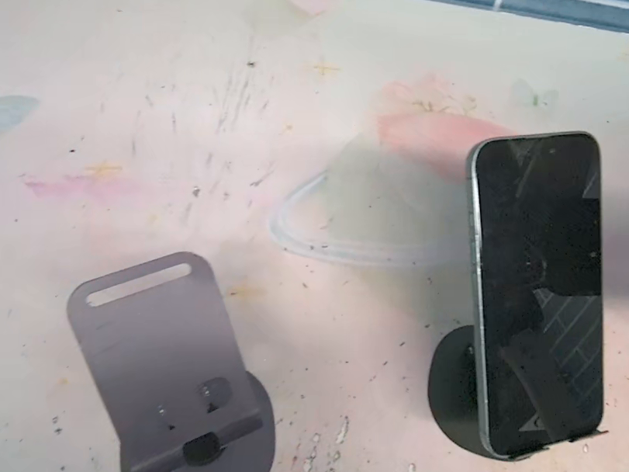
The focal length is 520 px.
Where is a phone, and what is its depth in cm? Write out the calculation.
Position in the image: (535, 177)
Edge pixels: (533, 136), (543, 447)
Apparent span = sqrt((543 - 533)^2 + (447 - 136)^2) = 311 px
Physical span: about 14.6 cm
Distance from the camera = focal length * physical span / apparent span = 520 * 14.6 / 311 = 24.4 cm
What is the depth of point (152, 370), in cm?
22.8
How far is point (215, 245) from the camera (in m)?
0.36
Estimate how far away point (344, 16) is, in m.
0.50
